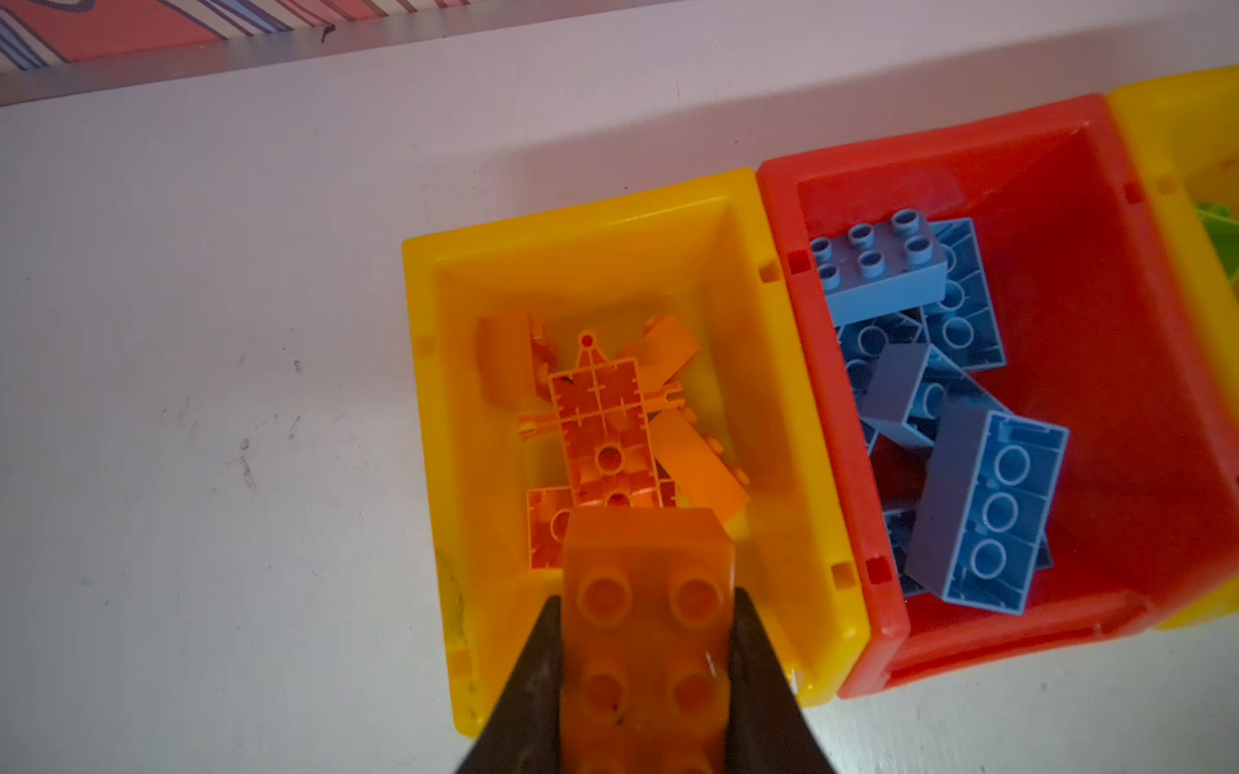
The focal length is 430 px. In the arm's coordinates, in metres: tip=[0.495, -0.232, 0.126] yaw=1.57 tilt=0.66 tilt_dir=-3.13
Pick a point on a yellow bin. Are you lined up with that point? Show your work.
Yellow bin: at (430, 402)
Spot straight below the gripper: (620, 631)
Gap right in the picture ~ -0.060 m
Gap up in the picture ~ 0.052 m
Picture right, in the arm's axes = (cos(yaw), sin(yaw)) = (cos(1.57), sin(1.57)) = (0.001, 1.000)
Picture up, in the arm's axes = (-sin(yaw), cos(yaw)) = (-1.000, 0.001)
Move = gap right * picture right + gap up * picture up = -0.060 * (0.001, 1.000) + 0.052 * (-1.000, 0.001) = (-0.052, -0.060) m
New position = tip + move = (0.495, -0.232) + (-0.052, -0.060) = (0.443, -0.292) m
Length of the move = sqrt((-0.052)**2 + (-0.060)**2) = 0.079 m
Lined up (within 0.02 m)? 0.079 >= 0.02, so no
